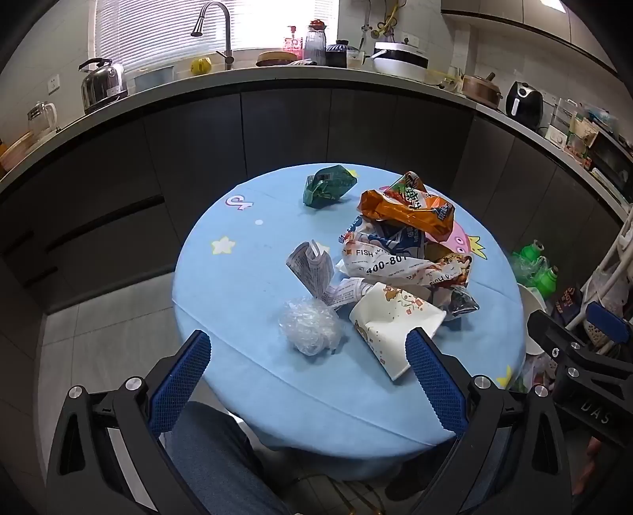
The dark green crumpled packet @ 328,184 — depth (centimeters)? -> about 40 centimeters
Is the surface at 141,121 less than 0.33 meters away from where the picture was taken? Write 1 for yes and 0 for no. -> 0
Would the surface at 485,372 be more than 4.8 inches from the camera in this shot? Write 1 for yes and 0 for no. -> 1
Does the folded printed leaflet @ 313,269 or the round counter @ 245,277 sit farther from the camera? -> the round counter
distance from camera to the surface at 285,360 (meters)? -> about 0.23 meters
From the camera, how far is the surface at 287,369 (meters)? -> about 0.22 meters
